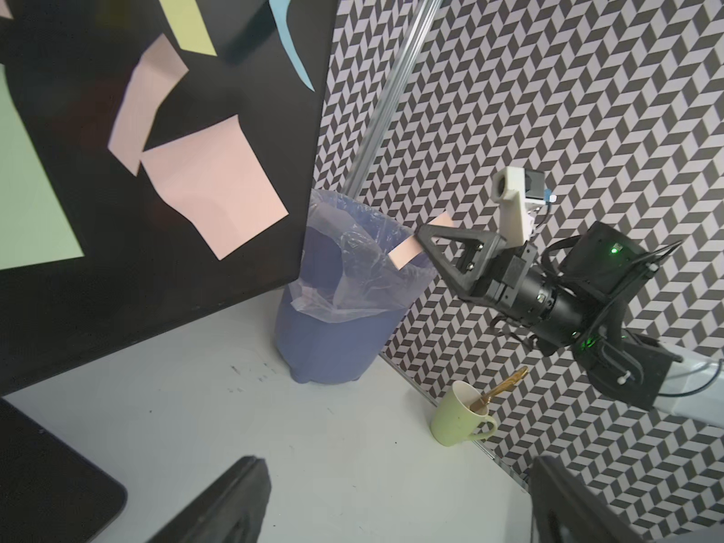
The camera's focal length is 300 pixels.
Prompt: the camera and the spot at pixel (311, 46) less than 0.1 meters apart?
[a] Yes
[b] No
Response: [b]

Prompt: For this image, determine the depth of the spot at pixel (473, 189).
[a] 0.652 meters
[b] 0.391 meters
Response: [a]

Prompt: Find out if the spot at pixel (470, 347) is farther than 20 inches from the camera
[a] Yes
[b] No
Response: [a]

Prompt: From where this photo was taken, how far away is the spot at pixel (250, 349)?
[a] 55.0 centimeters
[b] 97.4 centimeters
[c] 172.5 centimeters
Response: [a]

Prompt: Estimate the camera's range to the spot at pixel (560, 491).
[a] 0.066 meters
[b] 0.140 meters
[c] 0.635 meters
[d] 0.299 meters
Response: [a]

